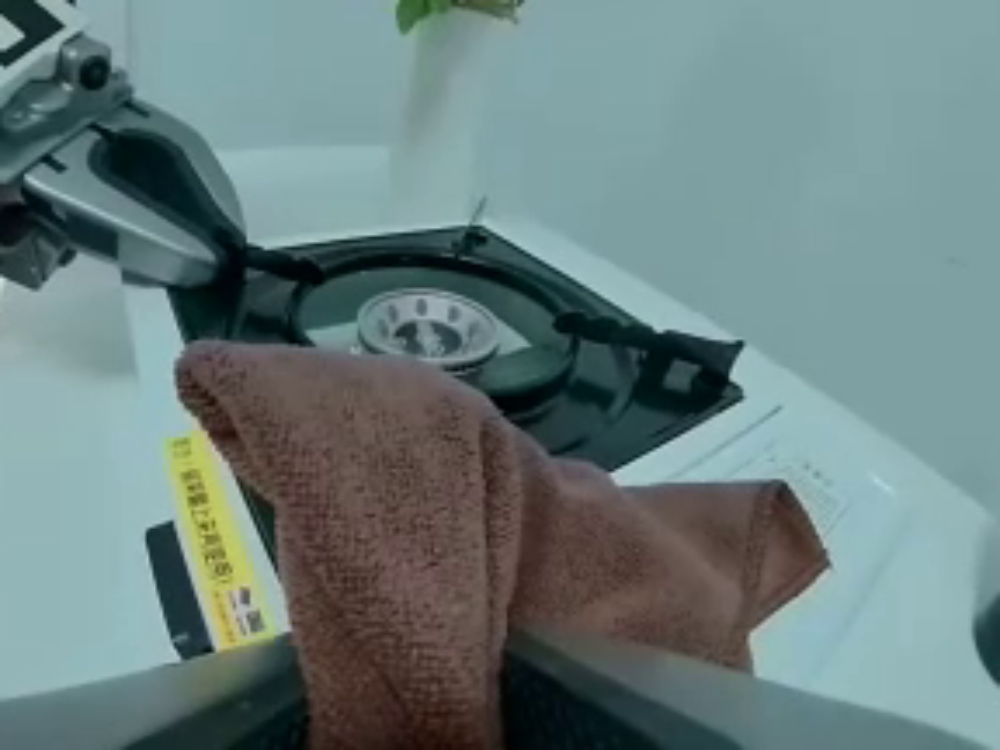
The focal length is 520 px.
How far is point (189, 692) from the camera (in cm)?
6.9
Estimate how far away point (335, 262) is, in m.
0.272
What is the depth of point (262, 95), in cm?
116.3
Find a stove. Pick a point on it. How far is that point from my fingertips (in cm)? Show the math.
Where the fingertips would meet: pixel (403, 608), depth ≈ 10.7 cm
Stove: pixel (446, 331), depth ≈ 25.1 cm
Ahead = object depth - fingertip depth = 25.1 - 10.7 = 14.4 cm
Right of the fingertips ≈ 1.2 cm
Down from the fingertips ≈ -6.8 cm
Distance = √(ahead² + right² + down²) = √(14.4² + 1.2² + (-6.8)²) = 16.0 cm
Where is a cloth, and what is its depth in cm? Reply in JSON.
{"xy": [407, 522], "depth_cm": 7.8}
